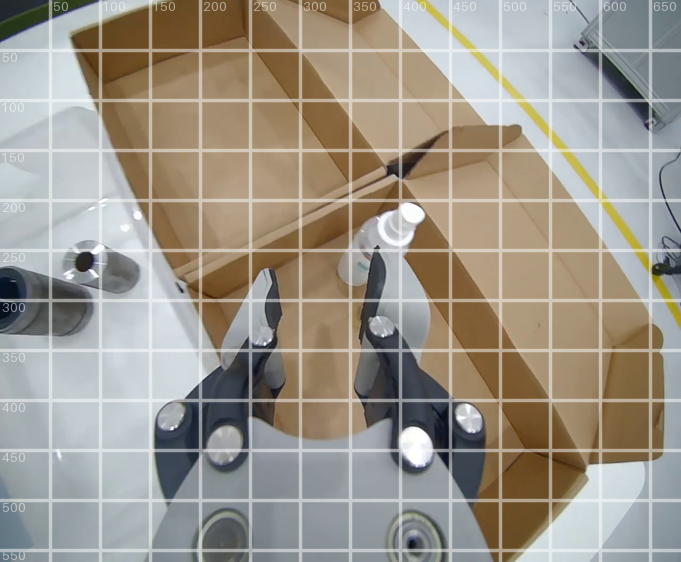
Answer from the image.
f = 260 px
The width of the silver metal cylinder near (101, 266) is 3.9 cm.
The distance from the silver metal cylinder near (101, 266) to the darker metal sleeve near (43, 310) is 5.3 cm.
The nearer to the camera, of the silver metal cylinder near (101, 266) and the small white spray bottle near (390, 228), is the small white spray bottle.
